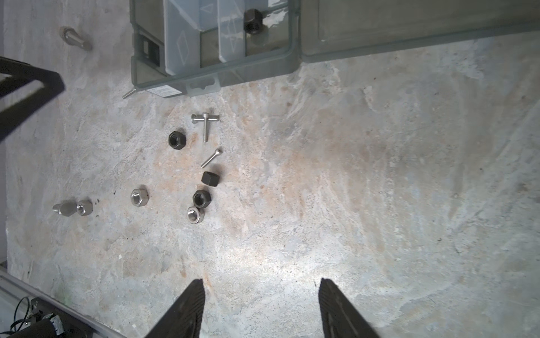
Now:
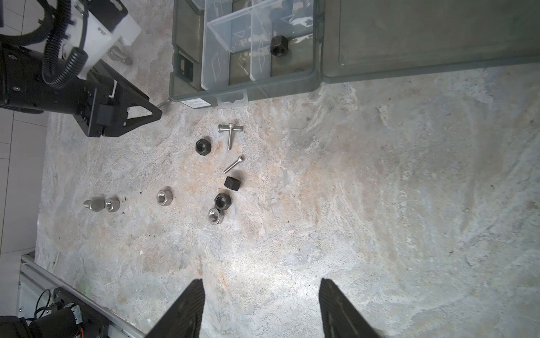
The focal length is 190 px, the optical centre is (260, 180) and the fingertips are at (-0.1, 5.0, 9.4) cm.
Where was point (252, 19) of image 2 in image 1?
out of view
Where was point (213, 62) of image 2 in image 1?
[179, 43]
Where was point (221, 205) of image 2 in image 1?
[200, 203]
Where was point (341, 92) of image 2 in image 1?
[323, 73]
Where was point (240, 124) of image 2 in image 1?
[216, 113]
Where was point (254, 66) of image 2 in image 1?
[224, 45]
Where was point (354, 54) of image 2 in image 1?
[335, 28]
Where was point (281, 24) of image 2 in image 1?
out of view
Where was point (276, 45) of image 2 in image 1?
[249, 21]
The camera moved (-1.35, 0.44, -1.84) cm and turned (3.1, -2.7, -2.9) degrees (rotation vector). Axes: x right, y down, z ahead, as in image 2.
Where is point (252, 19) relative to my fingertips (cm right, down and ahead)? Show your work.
Match in image 1: out of view, so can't triangulate
Depth ≈ 20.7 cm
Right of the camera ≈ -0.9 cm
Down from the camera ≈ -16.5 cm
From the fingertips = (right, down, depth) - fingertips = (-0.9, -16.5, 20.7) - (-0.1, 5.0, 9.4) = (-0.8, -21.5, 11.3) cm
Would the fingertips close on that exact spot? no
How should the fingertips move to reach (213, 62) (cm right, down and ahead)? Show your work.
Match in image 1: (179, 43)
Lens distortion: small
Corrected for the turn = (179, 43) rotated by (-3.1, 2.7, 2.9) degrees = (198, 57)
Parallax in x = 198 - 213 = -15 px
Pixels from centre = 198 - 260 = -62 px
Depth = (focal length · move right - pixels from centre · move ahead) / parallax = (190 · (-1.35) - (-62) · (-1.84)) / (-15) = (-256.5 - 114.08) / (-15) = -370.58 / (-15) = 24.7 cm
Right of the camera ≈ -6.2 cm
Down from the camera ≈ -14.4 cm
From the fingertips = (right, down, depth) - fingertips = (-6.2, -14.4, 24.7) - (-0.1, 5.0, 9.4) = (-6.1, -19.4, 15.3) cm
Would the fingertips close on that exact spot? no
